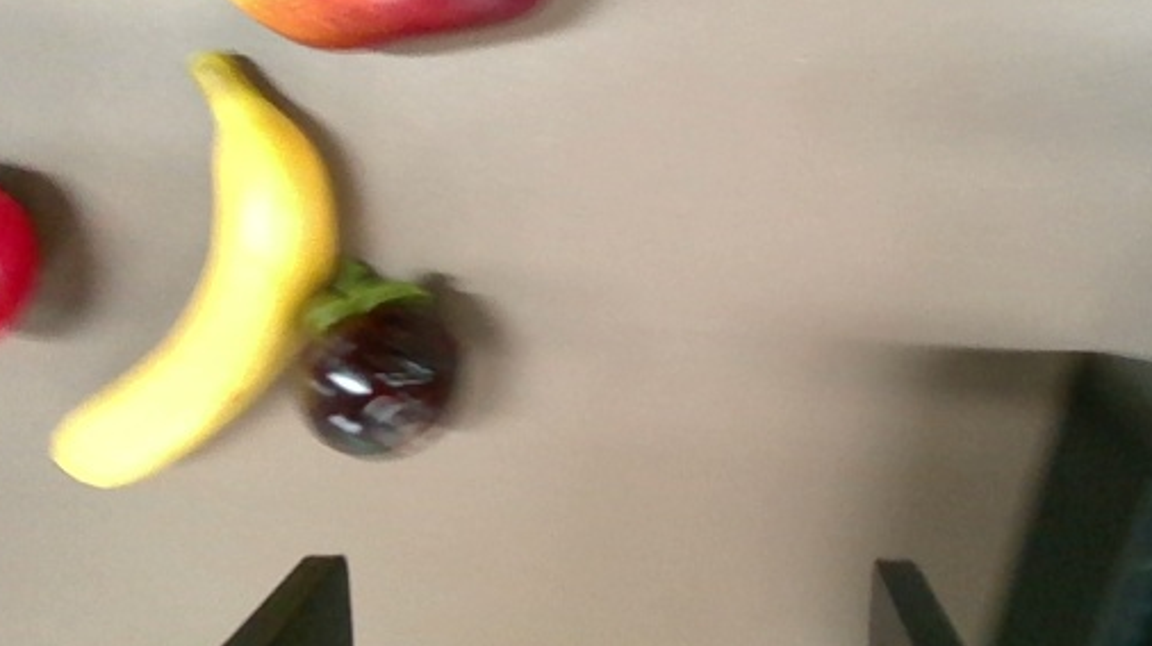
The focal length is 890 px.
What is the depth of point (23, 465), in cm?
40.1
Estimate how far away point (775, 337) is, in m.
0.341
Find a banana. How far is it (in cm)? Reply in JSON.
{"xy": [276, 228], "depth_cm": 31.8}
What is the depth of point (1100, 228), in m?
0.315
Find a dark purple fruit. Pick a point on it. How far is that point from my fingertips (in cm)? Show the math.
Where the fingertips would meet: at (609, 606), depth ~ 16.4 cm
Dark purple fruit: at (381, 355), depth ~ 31.1 cm
Ahead = object depth - fingertip depth = 31.1 - 16.4 = 14.7 cm
Right of the fingertips ~ -9.0 cm
Down from the fingertips ~ -3.3 cm
Total distance = sqrt(ahead**2 + right**2 + down**2) = sqrt(14.7**2 + (-9.0)**2 + (-3.3)**2) = 17.5 cm
